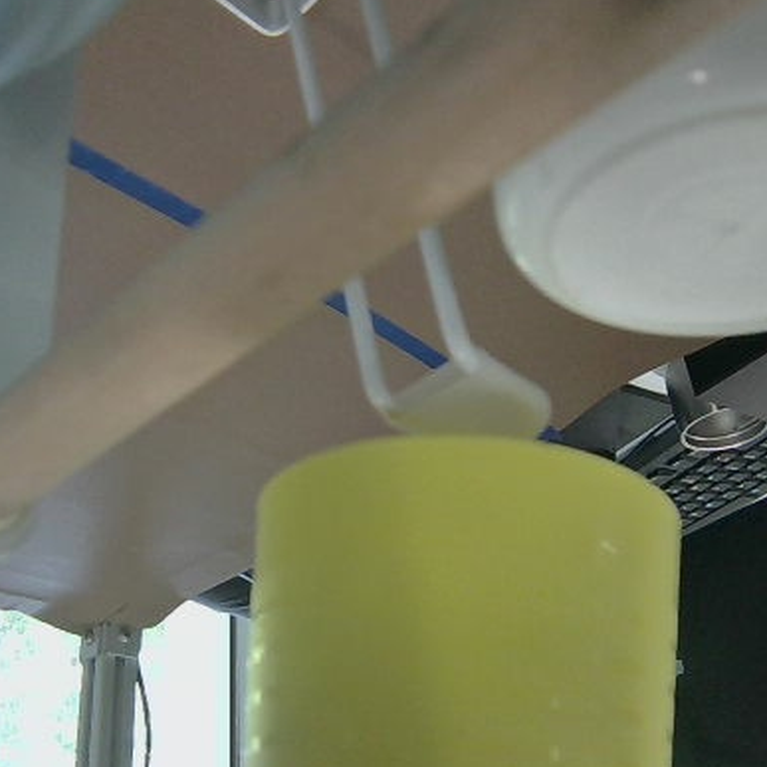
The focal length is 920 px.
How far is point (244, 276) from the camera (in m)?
0.086
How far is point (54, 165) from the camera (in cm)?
16.5
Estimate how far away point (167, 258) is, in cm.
9.2
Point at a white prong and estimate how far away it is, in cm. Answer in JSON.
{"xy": [470, 395], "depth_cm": 14.1}
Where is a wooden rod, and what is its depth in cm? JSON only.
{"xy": [320, 268], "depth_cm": 8.3}
